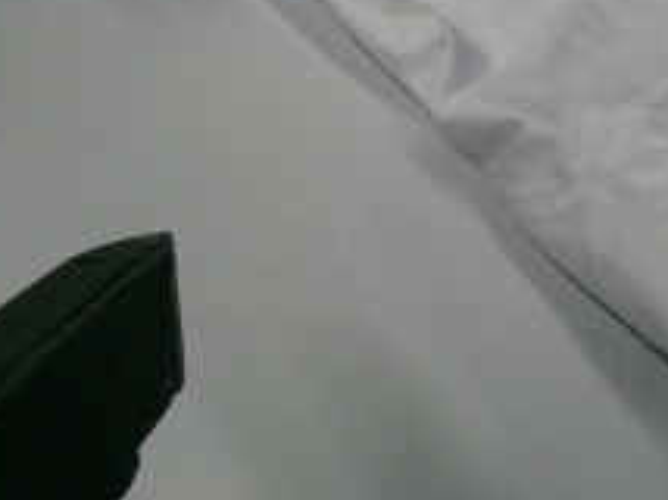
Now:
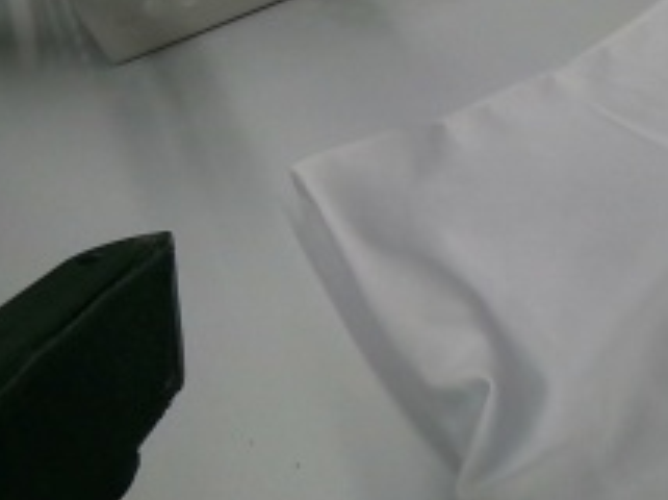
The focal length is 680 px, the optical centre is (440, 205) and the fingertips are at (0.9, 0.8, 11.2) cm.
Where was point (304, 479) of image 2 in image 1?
[301, 145]
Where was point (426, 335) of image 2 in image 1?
[389, 22]
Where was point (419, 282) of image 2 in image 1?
out of view
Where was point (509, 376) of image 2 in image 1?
[460, 41]
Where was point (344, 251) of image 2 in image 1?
out of view
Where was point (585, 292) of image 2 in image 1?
out of view
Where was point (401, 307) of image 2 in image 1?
[367, 8]
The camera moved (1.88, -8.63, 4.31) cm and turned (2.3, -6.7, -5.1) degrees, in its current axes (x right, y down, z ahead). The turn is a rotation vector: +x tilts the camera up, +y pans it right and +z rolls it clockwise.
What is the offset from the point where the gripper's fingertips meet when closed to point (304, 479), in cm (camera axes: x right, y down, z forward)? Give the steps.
Same point in image 1: (301, 145)
Lens distortion: small
With the camera's turn undone = (301, 145) rotated by (-2.3, 6.7, 5.1) degrees = (387, 165)
Parallax in y = 165 - 479 = -314 px
Pixels from centre = 165 - 205 = -40 px
Depth = (focal length * move down - pixels from centre * move ahead) / parallax = (680 * (-8.63) - (-40) * 4.31) / (-314) = (-5868.4 - (-172.4)) / (-314) = -5696 / (-314) = 18.1 cm
Right of the camera = (x - centre x) * depth / focal length = (304 - 440) * 18.1 / 680 = -3.6 cm
Down from the camera = (y - centre y) * depth / focal length = (479 - 205) * 18.1 / 680 = 7.3 cm
Offset = (right, down, depth) - fingertips = (-3.6, 7.3, 18.1) - (0.9, 0.8, 11.2) = (-4.5, 6.5, 6.9) cm
Would closing now pinch that exact spot? no
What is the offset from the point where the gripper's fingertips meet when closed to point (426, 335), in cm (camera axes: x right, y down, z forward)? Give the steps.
Same point in image 1: (389, 22)
Lens distortion: small
With the camera's turn undone = (389, 22) rotated by (-2.3, 6.7, 5.1) degrees = (484, 51)
Parallax in y = 51 - 335 = -284 px
Pixels from centre = 51 - 205 = -154 px
Depth = (focal length * move down - pixels from centre * move ahead) / parallax = (680 * (-8.63) - (-154) * 4.31) / (-284) = (-5868.4 - (-663.74)) / (-284) = -5204.66 / (-284) = 18.3 cm
Right of the camera = (x - centre x) * depth / focal length = (426 - 440) * 18.3 / 680 = -0.4 cm
Down from the camera = (y - centre y) * depth / focal length = (335 - 205) * 18.3 / 680 = 3.5 cm
Offset = (right, down, depth) - fingertips = (-0.4, 3.5, 18.3) - (0.9, 0.8, 11.2) = (-1.3, 2.7, 7.1) cm
Would closing now pinch that exact spot? no
